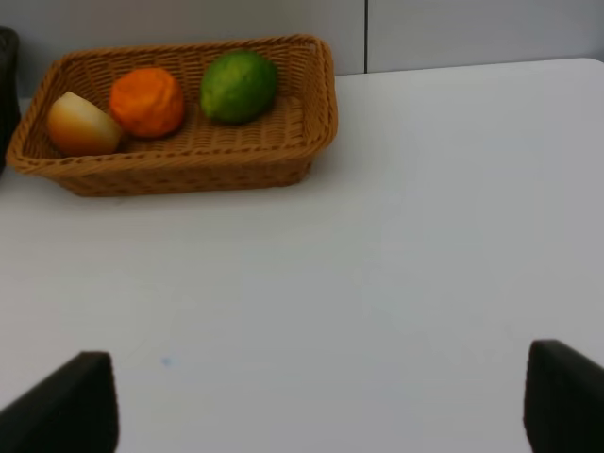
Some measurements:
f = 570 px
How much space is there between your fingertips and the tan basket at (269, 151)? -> 0.384 meters
